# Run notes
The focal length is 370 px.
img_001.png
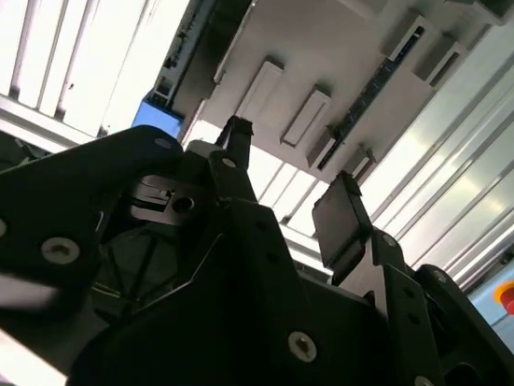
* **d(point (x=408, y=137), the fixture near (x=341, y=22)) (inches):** 4.9
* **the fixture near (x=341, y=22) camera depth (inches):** 11.1
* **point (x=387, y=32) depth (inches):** 11.2
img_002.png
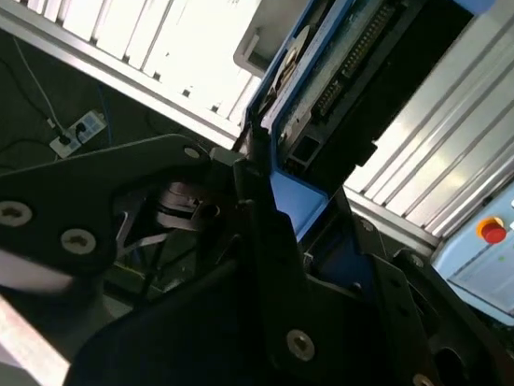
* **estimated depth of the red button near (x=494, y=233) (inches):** 19.7
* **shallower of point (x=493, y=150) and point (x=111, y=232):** point (x=111, y=232)
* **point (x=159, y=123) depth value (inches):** 53.0
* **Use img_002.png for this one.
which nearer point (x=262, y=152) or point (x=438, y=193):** point (x=262, y=152)
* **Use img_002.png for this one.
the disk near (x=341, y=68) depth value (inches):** 4.3
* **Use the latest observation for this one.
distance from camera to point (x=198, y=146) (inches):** 4.5
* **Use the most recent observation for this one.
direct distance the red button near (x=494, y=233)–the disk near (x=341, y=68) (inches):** 19.8
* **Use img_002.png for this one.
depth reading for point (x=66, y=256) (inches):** 2.5
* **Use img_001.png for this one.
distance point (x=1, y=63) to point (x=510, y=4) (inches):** 15.6
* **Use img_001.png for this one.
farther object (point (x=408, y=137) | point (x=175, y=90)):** point (x=408, y=137)
